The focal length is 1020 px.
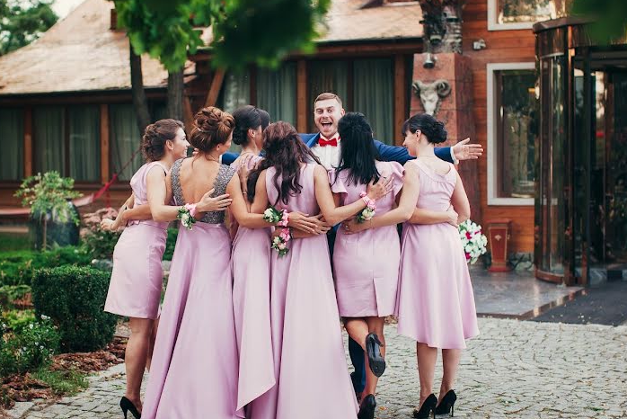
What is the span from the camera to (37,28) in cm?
3575

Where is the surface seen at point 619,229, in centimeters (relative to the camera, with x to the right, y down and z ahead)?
(434, 29, 1458)

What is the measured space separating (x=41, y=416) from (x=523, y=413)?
305cm

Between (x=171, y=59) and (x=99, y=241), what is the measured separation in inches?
354

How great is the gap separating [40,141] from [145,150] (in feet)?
58.8

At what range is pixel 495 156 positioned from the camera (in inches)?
598

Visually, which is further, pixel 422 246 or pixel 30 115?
pixel 30 115

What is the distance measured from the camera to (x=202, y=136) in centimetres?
607

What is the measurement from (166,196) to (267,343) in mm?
1133

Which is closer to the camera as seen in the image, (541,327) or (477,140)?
(541,327)

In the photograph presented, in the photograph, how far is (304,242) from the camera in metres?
6.08

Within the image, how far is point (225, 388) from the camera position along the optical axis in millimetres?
5991

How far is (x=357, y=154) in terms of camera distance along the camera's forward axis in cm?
614

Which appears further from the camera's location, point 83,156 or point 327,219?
point 83,156

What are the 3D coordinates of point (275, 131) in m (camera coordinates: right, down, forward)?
(-0.23, -0.46, 6.02)

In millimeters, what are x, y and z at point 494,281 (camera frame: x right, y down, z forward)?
(2379, 950, 13469)

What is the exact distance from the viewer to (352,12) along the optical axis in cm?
1844

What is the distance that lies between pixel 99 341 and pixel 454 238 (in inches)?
138

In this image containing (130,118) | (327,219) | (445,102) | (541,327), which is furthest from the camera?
(130,118)

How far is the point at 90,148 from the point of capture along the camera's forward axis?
2301 cm

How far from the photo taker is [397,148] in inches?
259

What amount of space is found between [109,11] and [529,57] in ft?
42.1

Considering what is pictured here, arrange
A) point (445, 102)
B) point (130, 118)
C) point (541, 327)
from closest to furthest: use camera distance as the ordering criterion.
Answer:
point (541, 327) < point (445, 102) < point (130, 118)
